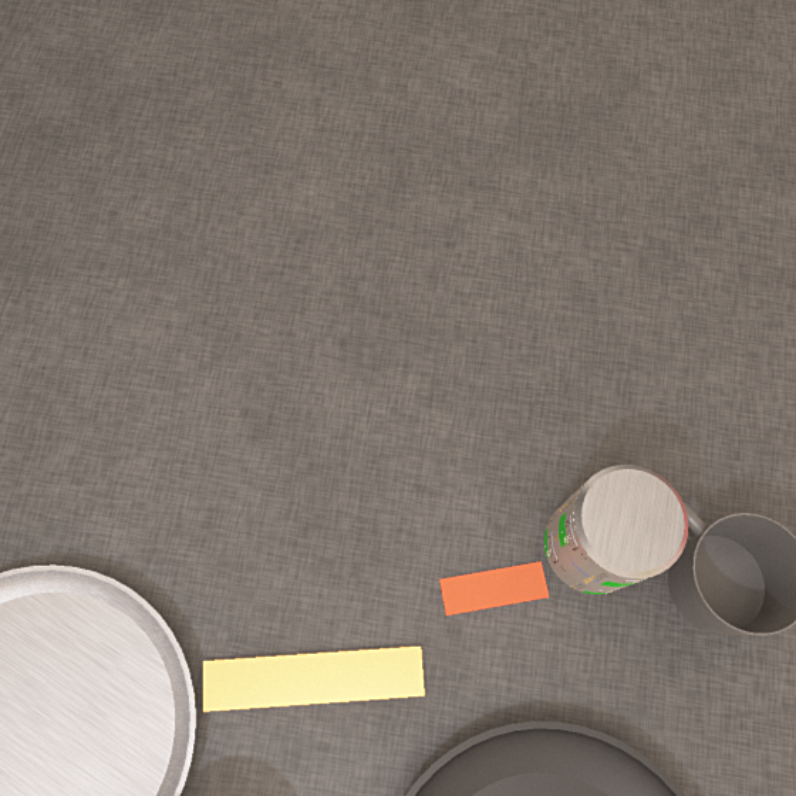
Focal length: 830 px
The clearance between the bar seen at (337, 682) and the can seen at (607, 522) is 0.114 m.
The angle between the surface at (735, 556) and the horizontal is 0 deg.
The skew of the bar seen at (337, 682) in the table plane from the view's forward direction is 82 deg.
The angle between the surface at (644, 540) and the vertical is 90 deg.
